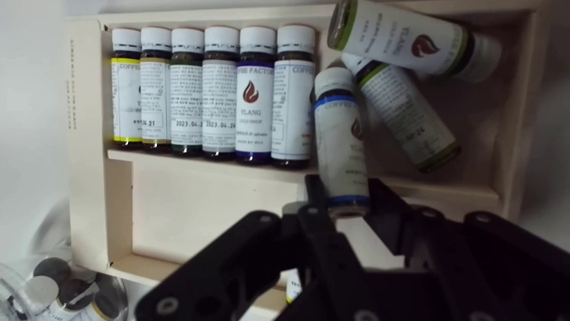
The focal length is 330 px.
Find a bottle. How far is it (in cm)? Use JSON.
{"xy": [390, 34], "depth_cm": 14.0}
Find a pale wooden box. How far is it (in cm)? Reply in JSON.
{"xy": [157, 203], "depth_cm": 24.6}
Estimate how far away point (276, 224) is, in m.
0.121
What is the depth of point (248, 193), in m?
0.220
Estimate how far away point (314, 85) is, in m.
0.179
